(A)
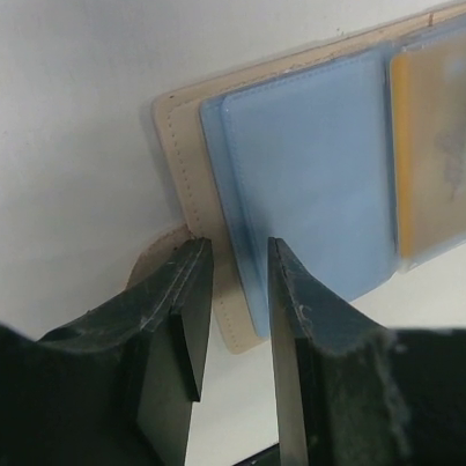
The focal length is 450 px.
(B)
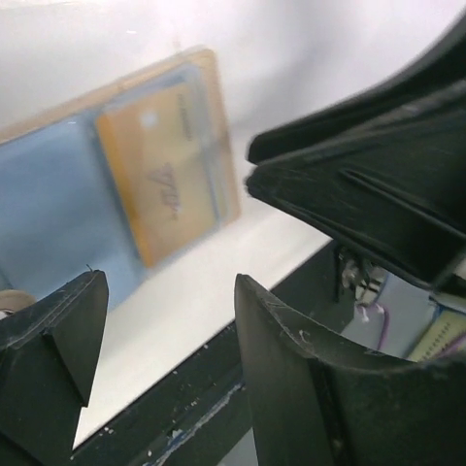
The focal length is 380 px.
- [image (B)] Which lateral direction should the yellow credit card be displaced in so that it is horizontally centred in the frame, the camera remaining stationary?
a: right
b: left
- a
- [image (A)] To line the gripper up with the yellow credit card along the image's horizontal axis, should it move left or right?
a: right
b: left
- a
